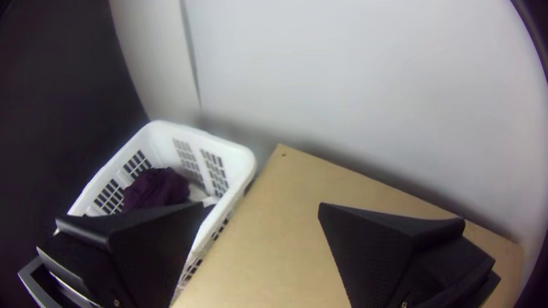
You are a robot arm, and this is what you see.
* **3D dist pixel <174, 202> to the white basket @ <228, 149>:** 21.7 centimeters
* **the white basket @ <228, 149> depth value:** 42.9 centimeters
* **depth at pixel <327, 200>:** 36.1 centimeters
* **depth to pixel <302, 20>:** 33.9 centimeters
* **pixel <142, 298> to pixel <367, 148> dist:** 54.1 centimeters
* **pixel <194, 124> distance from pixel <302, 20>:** 64.7 centimeters
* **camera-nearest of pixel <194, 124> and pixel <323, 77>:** Pixel <323, 77>
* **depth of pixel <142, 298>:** 4.7 centimeters
